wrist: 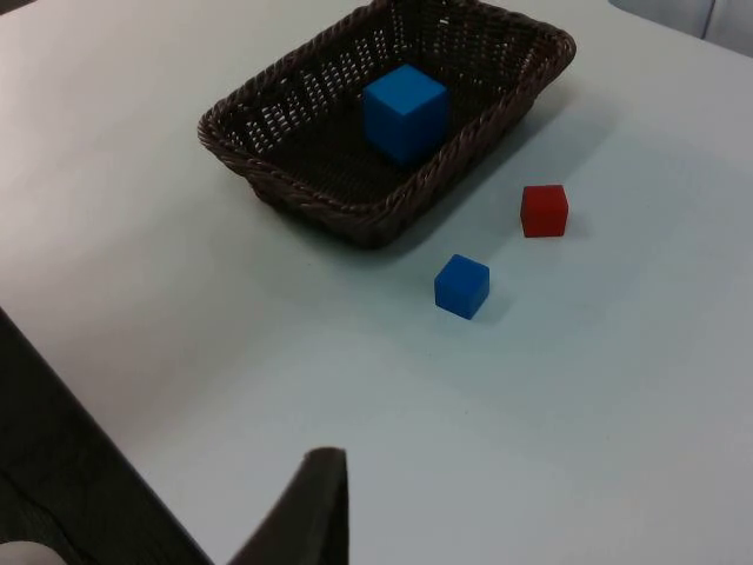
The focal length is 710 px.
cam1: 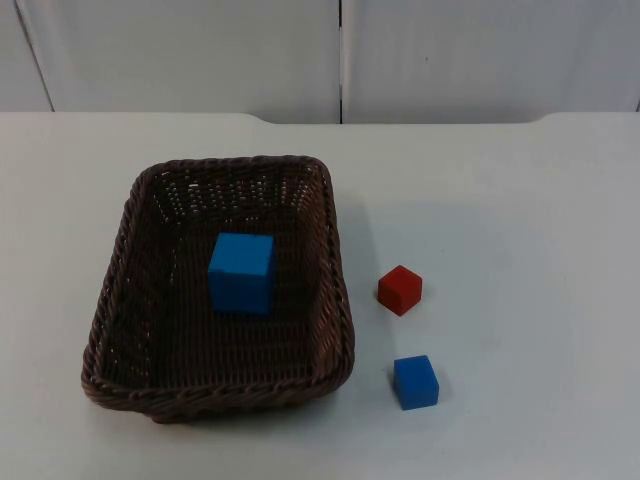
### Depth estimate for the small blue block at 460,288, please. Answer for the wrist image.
48.5 centimeters

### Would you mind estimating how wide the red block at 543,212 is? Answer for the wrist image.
3.5 centimeters

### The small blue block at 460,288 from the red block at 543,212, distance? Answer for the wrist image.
10.2 centimeters

